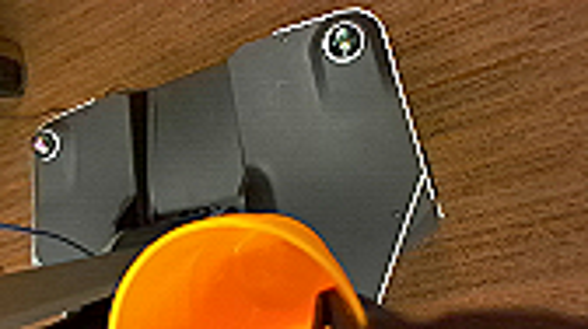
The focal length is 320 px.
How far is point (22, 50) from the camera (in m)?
0.877
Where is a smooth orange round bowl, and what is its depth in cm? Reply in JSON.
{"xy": [236, 271], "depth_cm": 15.5}
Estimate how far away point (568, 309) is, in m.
0.559
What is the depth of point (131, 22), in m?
0.765
